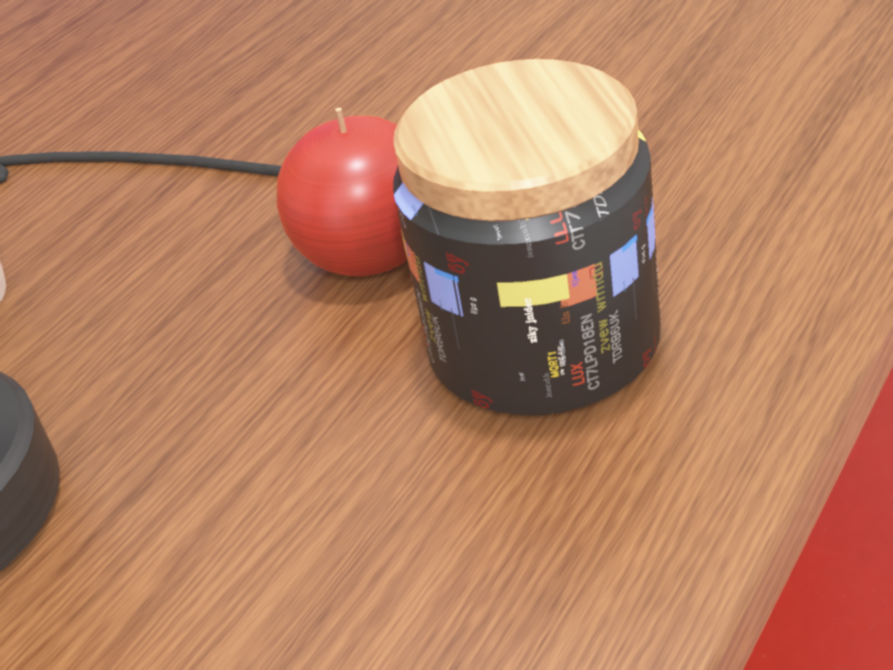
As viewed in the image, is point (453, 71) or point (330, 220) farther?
point (453, 71)

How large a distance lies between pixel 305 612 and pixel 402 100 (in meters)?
0.32

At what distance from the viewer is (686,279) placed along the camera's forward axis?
0.52m

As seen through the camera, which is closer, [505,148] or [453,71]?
[505,148]

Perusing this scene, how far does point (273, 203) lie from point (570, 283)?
8.73 inches

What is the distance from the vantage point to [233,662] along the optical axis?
1.338ft

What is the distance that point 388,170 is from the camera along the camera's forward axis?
0.51 metres

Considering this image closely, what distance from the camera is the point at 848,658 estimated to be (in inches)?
43.89

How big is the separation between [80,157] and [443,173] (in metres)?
0.31

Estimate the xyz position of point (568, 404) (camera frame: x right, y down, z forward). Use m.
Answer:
(0.043, 0.024, 0.461)

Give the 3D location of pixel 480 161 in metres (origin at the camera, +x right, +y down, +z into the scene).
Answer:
(0.011, -0.056, 0.419)

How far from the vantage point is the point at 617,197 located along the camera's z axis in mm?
423

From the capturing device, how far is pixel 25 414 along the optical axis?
464mm

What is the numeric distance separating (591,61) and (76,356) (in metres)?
0.30

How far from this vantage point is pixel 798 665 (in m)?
1.12

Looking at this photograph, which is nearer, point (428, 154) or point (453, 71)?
point (428, 154)

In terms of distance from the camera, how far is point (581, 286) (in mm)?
431

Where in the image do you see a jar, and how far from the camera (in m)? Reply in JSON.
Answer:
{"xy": [530, 234], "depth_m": 0.416}
